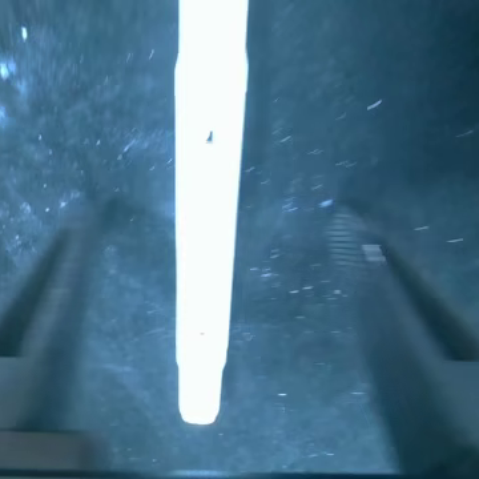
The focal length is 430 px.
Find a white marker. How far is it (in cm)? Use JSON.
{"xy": [210, 68], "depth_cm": 10.3}
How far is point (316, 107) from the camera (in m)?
0.107
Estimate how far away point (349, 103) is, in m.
0.106
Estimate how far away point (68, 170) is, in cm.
11.9
